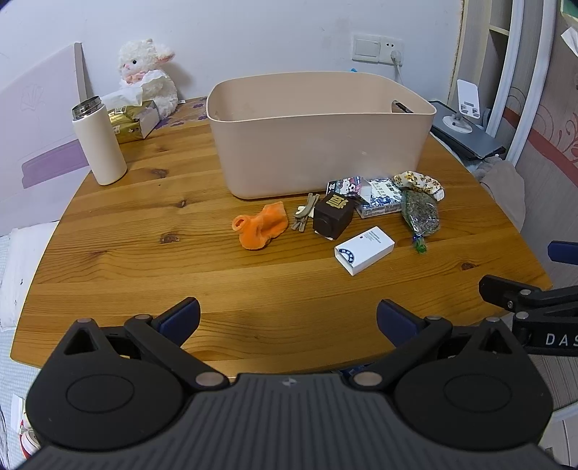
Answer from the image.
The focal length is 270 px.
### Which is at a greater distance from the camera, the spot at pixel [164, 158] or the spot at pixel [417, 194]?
spot at pixel [164, 158]

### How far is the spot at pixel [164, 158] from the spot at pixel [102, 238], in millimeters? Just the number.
200

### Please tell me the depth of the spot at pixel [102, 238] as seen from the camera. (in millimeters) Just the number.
313

